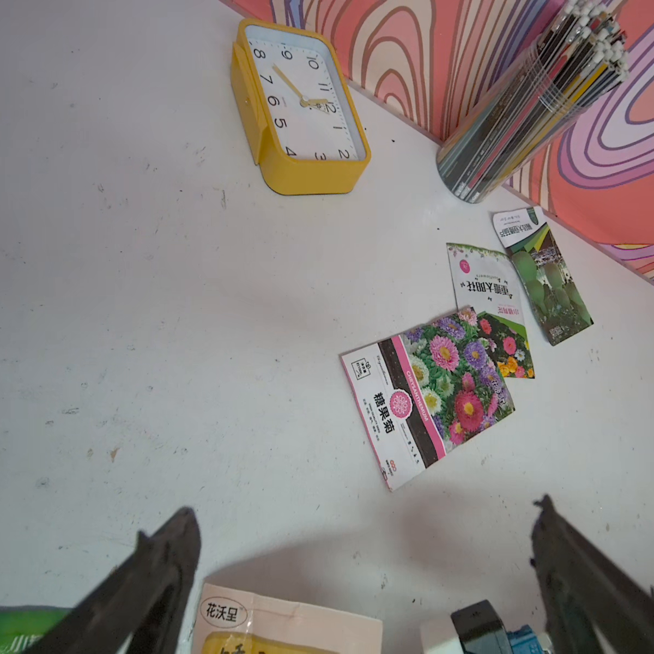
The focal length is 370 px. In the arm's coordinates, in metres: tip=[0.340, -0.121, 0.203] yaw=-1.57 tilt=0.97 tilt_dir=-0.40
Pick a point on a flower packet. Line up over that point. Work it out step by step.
Flower packet: pixel (430, 391)
Spot straight below the gripper: (225, 501)
Gap right in the picture ≈ 0.177 m
Gap up in the picture ≈ 0.086 m
Picture right, in the arm's axes = (cos(yaw), sin(yaw)) = (cos(-1.57), sin(-1.57)) = (0.001, -1.000)
Picture up, in the arm's axes = (-sin(yaw), cos(yaw)) = (1.000, 0.001)
Move = gap right × picture right + gap up × picture up = 0.177 × (0.001, -1.000) + 0.086 × (1.000, 0.001) = (0.086, -0.177) m
New position = tip + move = (0.340, -0.121) + (0.086, -0.177) = (0.426, -0.298) m
Distance to move = √(0.086² + (-0.177)²) = 0.197 m
Lined up before moving (within 0.02 m)? 0.197 ≥ 0.02, so no
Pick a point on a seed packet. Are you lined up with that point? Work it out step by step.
Seed packet: pixel (484, 276)
Spot straight below the gripper: (225, 501)
Gap right in the picture ≈ 0.265 m
Gap up in the picture ≈ 0.223 m
Picture right, in the arm's axes = (cos(yaw), sin(yaw)) = (cos(-1.57), sin(-1.57)) = (0.001, -1.000)
Picture up, in the arm's axes = (-sin(yaw), cos(yaw)) = (1.000, 0.001)
Move = gap right × picture right + gap up × picture up = 0.265 × (0.001, -1.000) + 0.223 × (1.000, 0.001) = (0.223, -0.265) m
New position = tip + move = (0.340, -0.121) + (0.223, -0.265) = (0.563, -0.386) m
Distance to move = √(0.223² + (-0.265)²) = 0.346 m
Lined up (within 0.02 m)? 0.346 ≥ 0.02, so no
